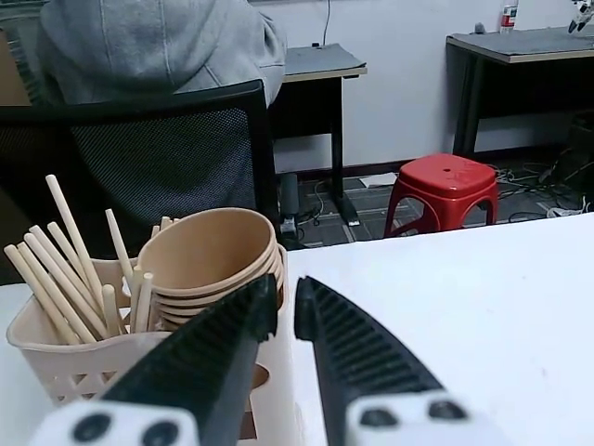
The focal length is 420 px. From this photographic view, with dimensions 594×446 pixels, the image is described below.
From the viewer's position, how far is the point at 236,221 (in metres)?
0.250

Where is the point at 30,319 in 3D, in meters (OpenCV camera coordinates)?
(-0.148, 0.052, 0.225)

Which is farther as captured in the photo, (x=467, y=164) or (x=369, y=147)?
(x=369, y=147)

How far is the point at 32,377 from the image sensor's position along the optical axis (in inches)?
15.24

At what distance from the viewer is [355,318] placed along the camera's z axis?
0.114 meters

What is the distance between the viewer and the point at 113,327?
0.248 m

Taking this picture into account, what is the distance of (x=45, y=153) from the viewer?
57.8 centimetres

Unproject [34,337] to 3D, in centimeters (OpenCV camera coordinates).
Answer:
(-14.5, 6.1, 22.4)

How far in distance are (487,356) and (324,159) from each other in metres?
1.838

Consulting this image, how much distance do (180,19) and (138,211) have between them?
31.0 cm

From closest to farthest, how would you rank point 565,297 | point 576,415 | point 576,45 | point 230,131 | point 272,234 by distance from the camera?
1. point 272,234
2. point 576,415
3. point 565,297
4. point 230,131
5. point 576,45

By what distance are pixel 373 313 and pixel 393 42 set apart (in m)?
1.815

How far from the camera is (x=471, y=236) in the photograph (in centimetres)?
53.1

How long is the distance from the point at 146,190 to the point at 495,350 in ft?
1.709

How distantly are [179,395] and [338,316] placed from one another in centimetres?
4.7

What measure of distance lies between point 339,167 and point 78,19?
141.9cm

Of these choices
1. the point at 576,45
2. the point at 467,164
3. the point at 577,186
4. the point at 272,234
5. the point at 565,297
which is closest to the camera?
the point at 272,234

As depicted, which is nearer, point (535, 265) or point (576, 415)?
point (576, 415)

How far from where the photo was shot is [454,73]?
2.047m

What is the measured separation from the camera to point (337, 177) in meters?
1.989

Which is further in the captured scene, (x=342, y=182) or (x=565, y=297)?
(x=342, y=182)

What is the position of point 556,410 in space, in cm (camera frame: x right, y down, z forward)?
(19.5, 14.6, 32.6)

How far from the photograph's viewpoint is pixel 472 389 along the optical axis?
0.346 meters
